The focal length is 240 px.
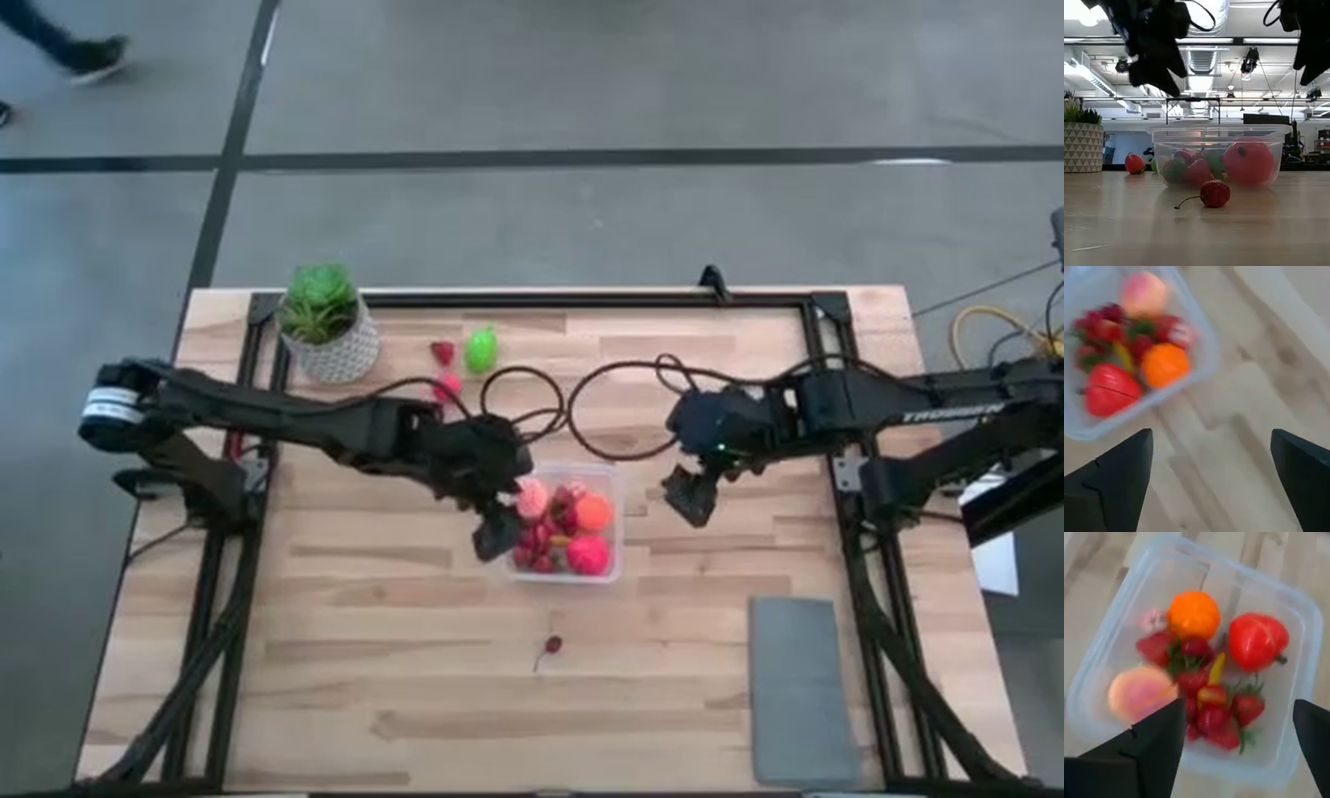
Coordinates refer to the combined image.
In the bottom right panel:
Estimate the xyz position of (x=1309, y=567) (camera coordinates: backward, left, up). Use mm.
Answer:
(-308, -151, 131)

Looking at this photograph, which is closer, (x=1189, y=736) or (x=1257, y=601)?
(x=1189, y=736)

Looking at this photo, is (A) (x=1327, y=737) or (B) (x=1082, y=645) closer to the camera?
(A) (x=1327, y=737)

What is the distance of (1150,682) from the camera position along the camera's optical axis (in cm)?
19.2

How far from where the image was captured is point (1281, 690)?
9.97 inches

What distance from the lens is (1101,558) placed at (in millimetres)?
258

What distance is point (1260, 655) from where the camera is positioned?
0.689ft

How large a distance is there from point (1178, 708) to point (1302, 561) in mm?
304

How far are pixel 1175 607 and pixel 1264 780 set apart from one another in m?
0.164

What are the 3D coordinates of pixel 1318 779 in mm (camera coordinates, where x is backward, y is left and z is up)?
(-81, -43, -41)

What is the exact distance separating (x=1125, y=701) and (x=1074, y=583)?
14.1cm

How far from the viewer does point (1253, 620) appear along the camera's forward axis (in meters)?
0.219

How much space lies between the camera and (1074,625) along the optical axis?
0.777 ft

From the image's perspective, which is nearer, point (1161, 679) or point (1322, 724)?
point (1322, 724)

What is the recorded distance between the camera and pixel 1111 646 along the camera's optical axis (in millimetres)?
238

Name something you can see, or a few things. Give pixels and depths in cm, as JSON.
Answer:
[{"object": "pink ball", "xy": [1140, 692], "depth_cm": 18.7}, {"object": "orange ball", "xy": [1193, 613], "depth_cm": 21.8}, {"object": "red round fruit", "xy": [1257, 641], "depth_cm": 21.0}]

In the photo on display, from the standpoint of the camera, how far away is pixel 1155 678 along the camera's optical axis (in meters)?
0.195

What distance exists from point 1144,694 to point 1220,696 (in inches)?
2.52
